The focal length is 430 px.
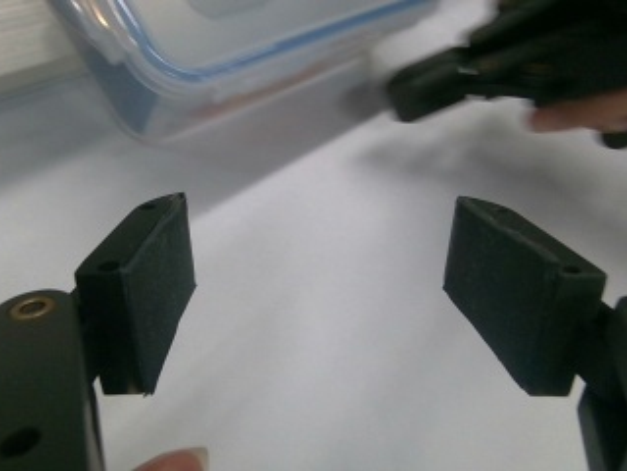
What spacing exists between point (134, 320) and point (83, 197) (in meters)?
0.123

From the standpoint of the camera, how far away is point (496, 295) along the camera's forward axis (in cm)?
9.3

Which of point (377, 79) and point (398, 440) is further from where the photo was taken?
point (377, 79)

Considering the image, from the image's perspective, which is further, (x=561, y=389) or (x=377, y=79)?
(x=377, y=79)

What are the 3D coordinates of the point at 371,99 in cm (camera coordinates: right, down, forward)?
(3.5, -8.4, 26.4)

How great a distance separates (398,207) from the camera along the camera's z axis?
0.738 ft

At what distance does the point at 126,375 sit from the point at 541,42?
0.199 meters

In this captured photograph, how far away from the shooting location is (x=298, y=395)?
0.159 m

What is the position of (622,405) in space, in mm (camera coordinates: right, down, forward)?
(48, 27, 69)

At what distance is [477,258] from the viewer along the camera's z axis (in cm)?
9.9

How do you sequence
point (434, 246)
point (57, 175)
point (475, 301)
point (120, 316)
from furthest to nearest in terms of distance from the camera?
point (434, 246) → point (57, 175) → point (475, 301) → point (120, 316)

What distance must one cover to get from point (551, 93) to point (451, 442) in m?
0.153

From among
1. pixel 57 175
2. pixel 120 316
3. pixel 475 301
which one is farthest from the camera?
pixel 57 175

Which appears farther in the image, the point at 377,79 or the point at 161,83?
the point at 377,79

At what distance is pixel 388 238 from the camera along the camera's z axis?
0.696 ft

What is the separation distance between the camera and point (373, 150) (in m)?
0.241

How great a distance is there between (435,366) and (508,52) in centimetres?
14.0

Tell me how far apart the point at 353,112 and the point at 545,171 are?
0.444 feet

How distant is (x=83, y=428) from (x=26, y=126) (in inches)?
7.11

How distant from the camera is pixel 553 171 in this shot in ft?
0.942

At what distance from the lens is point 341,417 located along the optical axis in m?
0.160

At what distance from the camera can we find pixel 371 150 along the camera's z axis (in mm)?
240

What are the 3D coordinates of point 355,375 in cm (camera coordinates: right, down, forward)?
(1.7, 5.6, 17.0)
